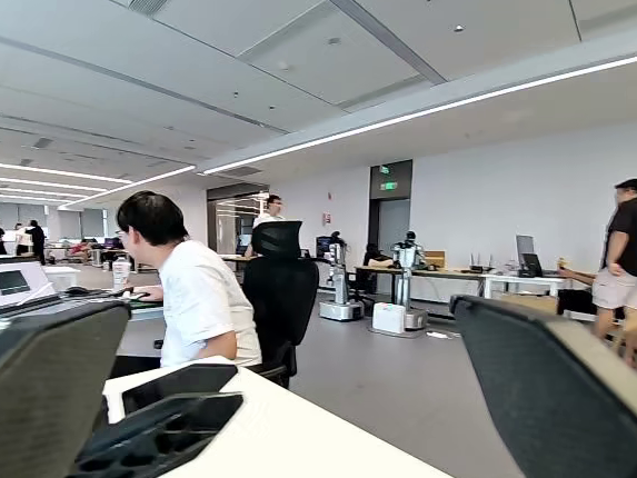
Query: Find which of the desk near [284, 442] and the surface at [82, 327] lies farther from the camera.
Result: the desk near [284, 442]
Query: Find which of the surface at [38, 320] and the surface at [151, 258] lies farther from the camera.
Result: the surface at [151, 258]
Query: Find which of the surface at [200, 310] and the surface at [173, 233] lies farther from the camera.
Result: the surface at [173, 233]
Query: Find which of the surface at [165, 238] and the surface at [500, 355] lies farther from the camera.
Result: the surface at [165, 238]
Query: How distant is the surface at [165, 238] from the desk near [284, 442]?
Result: approximately 30.2 inches
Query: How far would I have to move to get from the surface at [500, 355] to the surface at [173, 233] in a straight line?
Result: approximately 42.9 inches
